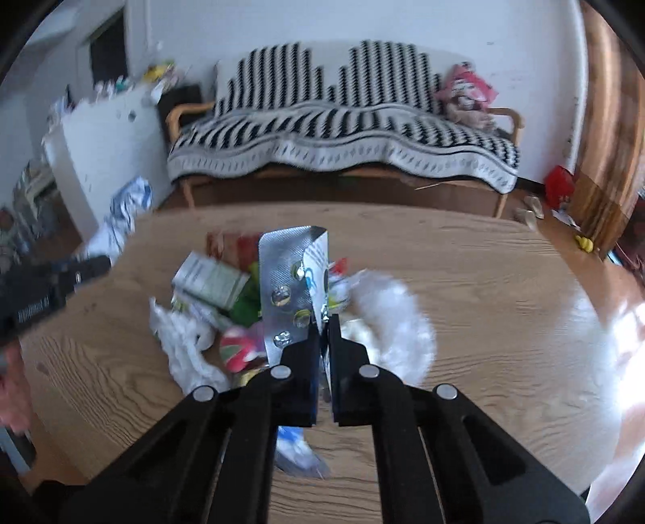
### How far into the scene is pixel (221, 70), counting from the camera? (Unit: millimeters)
1116

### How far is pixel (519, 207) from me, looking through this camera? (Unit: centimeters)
128.9

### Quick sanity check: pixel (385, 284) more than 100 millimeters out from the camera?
Yes

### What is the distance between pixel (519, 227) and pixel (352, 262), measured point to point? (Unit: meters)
0.367

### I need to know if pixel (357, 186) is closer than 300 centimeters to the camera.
Yes

